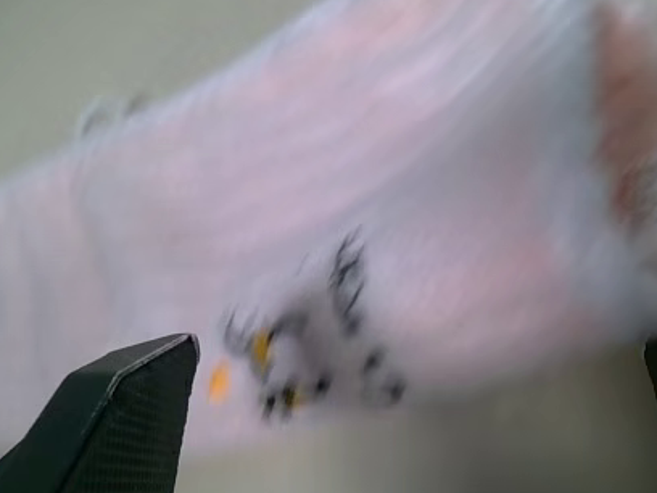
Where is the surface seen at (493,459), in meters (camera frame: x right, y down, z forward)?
(0.028, 0.037, 0.105)

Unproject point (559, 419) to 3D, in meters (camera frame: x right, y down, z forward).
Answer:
(0.037, 0.028, 0.099)

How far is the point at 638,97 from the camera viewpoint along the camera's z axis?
0.097 metres

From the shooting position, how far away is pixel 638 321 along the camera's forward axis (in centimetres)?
8.4

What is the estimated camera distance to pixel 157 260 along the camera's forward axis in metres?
0.170

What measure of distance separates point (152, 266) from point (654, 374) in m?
0.126

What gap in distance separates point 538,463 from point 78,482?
72 mm

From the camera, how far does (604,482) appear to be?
93 mm

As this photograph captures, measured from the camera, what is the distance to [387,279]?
103 millimetres

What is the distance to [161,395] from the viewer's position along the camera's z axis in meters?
0.086

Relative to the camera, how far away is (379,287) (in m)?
0.104

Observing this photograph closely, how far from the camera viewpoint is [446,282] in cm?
9.7

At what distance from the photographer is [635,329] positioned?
8.4cm

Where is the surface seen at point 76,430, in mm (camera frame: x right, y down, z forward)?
(-26, 19, 65)
